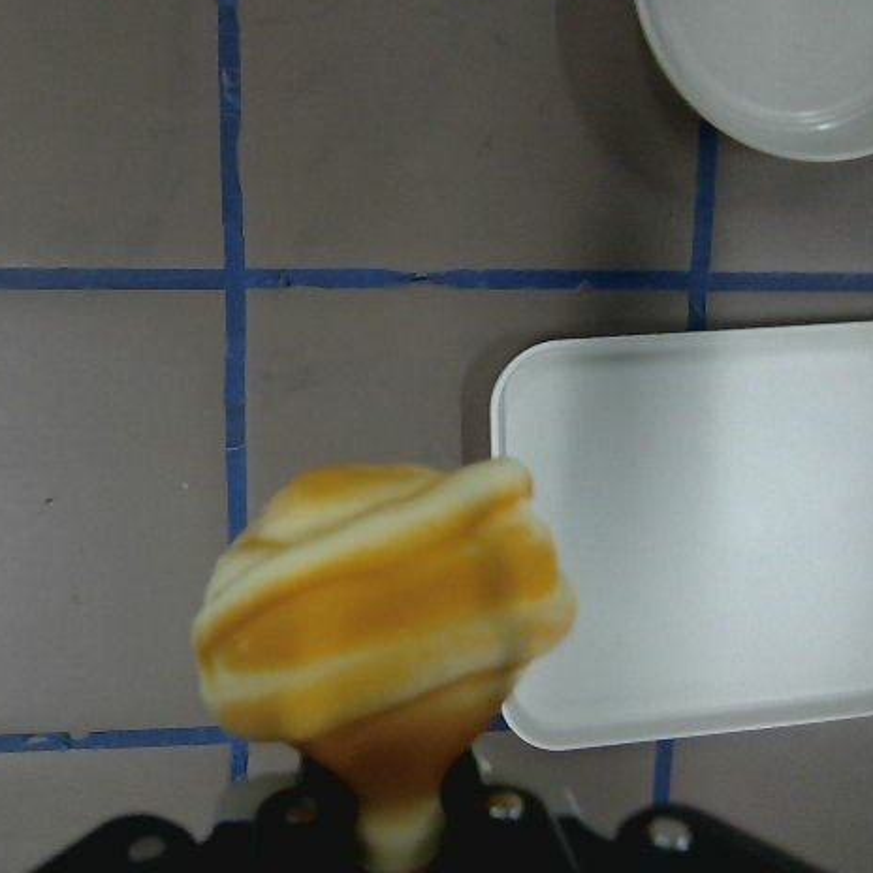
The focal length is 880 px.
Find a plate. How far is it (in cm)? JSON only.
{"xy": [719, 469], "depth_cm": 46.3}
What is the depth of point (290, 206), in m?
0.423
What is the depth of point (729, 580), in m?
0.474
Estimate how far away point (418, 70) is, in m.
0.418
